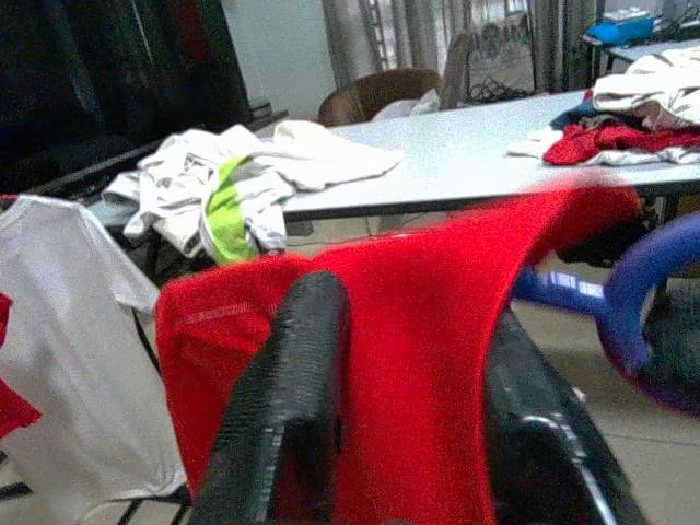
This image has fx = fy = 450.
The nearer to the camera, of the surface at column 627, row 142 and the surface at column 45, row 298, is the surface at column 627, row 142.
Of the surface at column 222, row 329 and the surface at column 508, row 362, the shallower in depth is the surface at column 508, row 362.
The surface at column 186, row 392 has a depth from the camera of 5.0 inches.
The actual distance between the surface at column 627, row 142 and the surface at column 45, row 298 is close to 39.3 inches.
The distance between the camera and the surface at column 511, row 380 comes out to 2.4 inches.
The Euclidean distance from the surface at column 272, row 336 to the surface at column 508, row 362 measures 1.4 inches.
In camera coordinates, the surface at column 272, row 336 has a depth of 2.8 inches.
The vector from the surface at column 511, row 380 to the surface at column 186, row 392 has a length of 3.9 inches.
